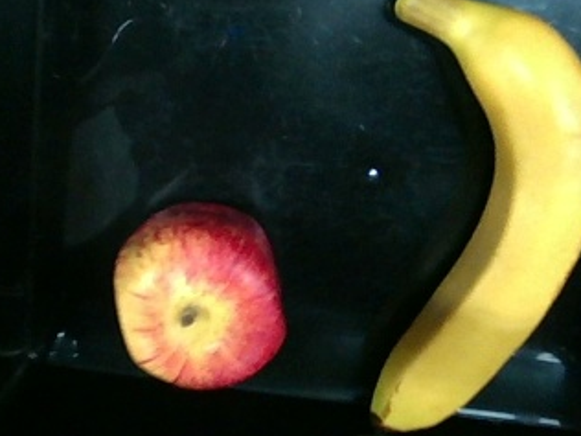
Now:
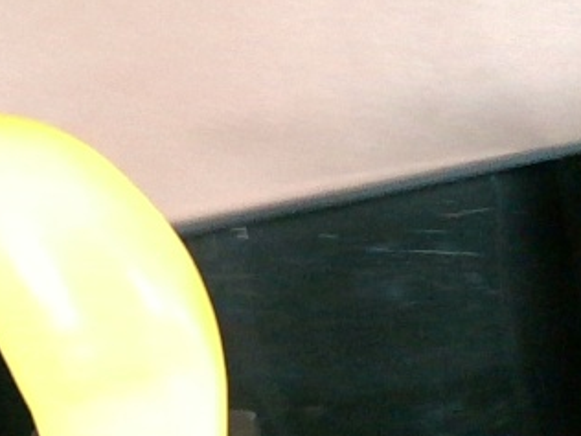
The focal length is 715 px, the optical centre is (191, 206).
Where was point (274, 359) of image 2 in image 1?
[357, 24]
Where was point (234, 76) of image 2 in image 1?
out of view
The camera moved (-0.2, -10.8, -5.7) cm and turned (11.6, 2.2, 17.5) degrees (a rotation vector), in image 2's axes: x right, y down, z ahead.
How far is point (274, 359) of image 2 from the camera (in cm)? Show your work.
Match in image 1: (357, 24)
Lens distortion: small
Without the rotation = (357, 24) rotated by (-11.6, -2.2, -17.5) degrees = (285, 136)
Shift in y = 136 - 359 = -223 px
Pixels from centre = 136 - 206 = -70 px
Depth = (focal length * move down - pixels from centre * move ahead) / shift = (715 * (-10.8) - (-70) * (-5.7)) / (-223) = (-7722 - 399) / (-223) = -8121 / (-223) = 36.4 cm
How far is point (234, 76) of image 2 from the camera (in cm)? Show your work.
Match in image 1: out of view, so can't triangulate
Estimated depth: about 35.6 cm
